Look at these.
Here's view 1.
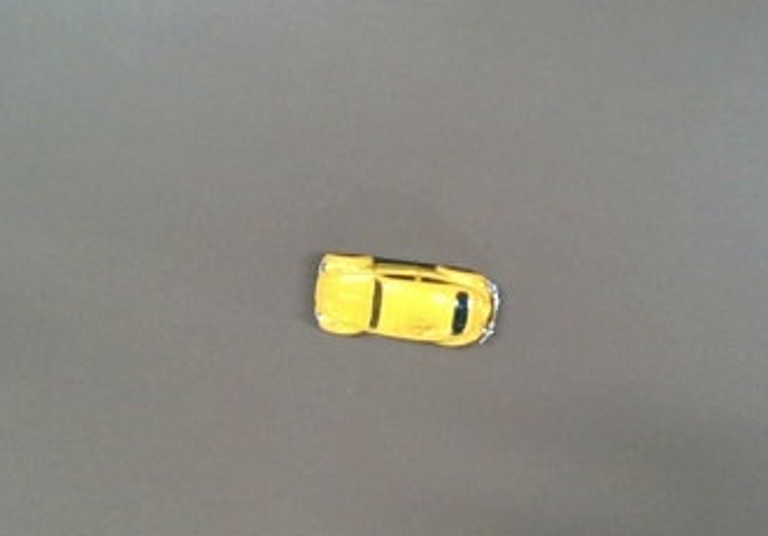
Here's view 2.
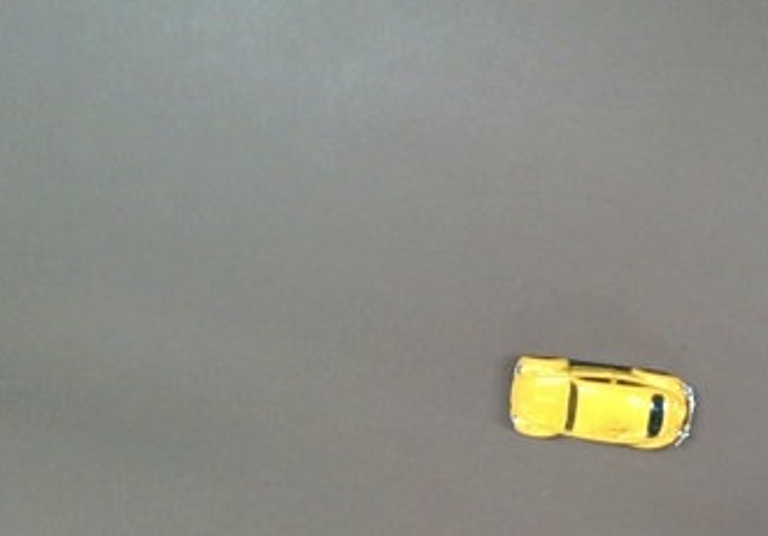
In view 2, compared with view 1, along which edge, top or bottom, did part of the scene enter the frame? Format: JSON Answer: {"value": "top"}
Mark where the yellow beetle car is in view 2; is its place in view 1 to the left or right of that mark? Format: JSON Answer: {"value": "left"}
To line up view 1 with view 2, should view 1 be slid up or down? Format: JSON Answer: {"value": "down"}
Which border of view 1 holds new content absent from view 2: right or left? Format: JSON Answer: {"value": "right"}
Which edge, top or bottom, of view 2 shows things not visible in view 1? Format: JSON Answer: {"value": "top"}
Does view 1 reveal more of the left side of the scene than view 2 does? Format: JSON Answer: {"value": "no"}
